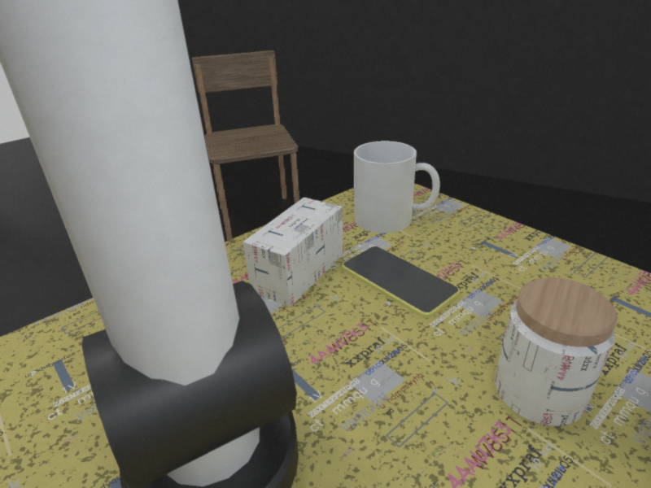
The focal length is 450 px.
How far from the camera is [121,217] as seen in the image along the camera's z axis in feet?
0.692

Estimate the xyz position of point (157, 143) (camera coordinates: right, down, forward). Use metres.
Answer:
(-0.075, -0.045, 0.203)

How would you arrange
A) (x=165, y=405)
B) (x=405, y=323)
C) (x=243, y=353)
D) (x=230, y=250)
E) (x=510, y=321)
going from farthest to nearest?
(x=230, y=250) → (x=405, y=323) → (x=510, y=321) → (x=243, y=353) → (x=165, y=405)

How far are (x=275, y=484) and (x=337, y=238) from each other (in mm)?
332

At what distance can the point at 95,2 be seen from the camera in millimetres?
170

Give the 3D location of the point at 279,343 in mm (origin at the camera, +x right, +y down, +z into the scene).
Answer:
(-30, 65, 294)

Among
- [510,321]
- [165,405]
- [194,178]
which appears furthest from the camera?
[510,321]

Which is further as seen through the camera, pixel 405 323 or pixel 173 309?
pixel 405 323

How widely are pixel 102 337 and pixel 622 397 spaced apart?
0.436 meters

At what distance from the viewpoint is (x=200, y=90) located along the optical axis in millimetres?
2354

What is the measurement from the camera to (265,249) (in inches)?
20.00

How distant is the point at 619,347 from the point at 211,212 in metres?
0.440

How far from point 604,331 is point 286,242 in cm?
31.6

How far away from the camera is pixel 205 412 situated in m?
0.273

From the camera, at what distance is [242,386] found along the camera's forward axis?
281 mm

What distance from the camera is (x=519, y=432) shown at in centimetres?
38.7

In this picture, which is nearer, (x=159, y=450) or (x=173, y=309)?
(x=173, y=309)

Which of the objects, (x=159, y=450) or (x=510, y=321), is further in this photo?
(x=510, y=321)

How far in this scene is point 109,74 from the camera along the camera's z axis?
18.2 cm

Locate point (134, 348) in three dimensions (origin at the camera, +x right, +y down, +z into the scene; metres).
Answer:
(-0.107, 0.058, 0.254)

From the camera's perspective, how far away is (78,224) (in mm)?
217

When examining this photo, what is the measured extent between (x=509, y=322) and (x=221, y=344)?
243 mm

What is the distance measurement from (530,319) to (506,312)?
0.551 ft
